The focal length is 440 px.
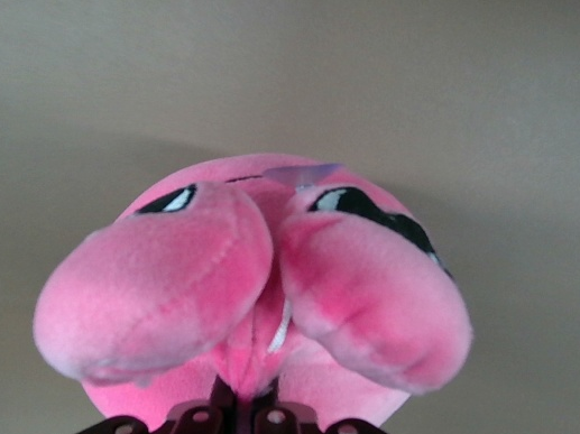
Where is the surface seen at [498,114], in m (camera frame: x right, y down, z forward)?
(0.146, -0.072, 0.308)

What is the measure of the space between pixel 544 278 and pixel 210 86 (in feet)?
0.952

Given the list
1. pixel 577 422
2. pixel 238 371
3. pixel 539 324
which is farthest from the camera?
pixel 577 422

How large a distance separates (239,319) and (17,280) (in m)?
0.287

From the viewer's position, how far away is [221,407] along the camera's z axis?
0.123 meters

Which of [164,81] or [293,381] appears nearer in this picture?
[293,381]

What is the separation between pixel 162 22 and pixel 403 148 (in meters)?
0.185

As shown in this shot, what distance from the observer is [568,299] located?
1.126ft

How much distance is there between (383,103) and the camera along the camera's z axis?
304 mm

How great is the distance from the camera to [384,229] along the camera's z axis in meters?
0.129

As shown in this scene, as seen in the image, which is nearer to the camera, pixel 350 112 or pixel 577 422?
pixel 350 112

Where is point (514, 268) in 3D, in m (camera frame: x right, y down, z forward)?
(0.173, 0.040, 0.336)

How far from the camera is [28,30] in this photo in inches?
11.20

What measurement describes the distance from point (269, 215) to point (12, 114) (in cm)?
25.2

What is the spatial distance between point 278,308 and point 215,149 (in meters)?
0.199

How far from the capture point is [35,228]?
317 millimetres

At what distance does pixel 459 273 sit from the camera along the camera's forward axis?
335 mm

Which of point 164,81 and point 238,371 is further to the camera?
point 164,81

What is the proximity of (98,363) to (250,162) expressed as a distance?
0.108 metres

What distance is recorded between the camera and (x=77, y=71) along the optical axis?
0.957 ft

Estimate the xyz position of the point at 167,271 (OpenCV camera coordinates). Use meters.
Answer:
(-0.031, 0.014, 0.110)

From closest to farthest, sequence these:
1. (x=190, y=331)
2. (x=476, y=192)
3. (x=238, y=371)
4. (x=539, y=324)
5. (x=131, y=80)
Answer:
(x=190, y=331)
(x=238, y=371)
(x=131, y=80)
(x=476, y=192)
(x=539, y=324)

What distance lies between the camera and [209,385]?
0.465ft
